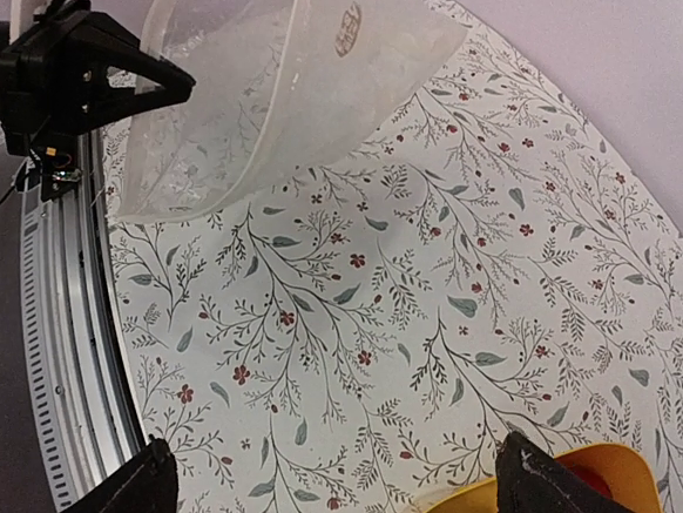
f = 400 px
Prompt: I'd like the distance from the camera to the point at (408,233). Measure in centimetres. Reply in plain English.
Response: Relative to the camera, the point at (408,233) sits at a depth of 43.7 centimetres.

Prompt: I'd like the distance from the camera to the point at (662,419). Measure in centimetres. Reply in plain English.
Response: Relative to the camera, the point at (662,419) sits at a depth of 31.7 centimetres.

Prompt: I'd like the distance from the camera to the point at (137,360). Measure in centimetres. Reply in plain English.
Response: Relative to the camera, the point at (137,360) sits at a depth of 38.5 centimetres.

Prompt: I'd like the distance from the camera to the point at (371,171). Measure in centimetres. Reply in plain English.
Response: Relative to the camera, the point at (371,171) sits at a depth of 47.8 centimetres.

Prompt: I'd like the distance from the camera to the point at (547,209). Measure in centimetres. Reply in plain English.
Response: Relative to the camera, the point at (547,209) sits at a depth of 44.2 centimetres.

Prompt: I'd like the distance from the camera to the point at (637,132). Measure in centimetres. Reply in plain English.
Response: Relative to the camera, the point at (637,132) sits at a depth of 44.4 centimetres.

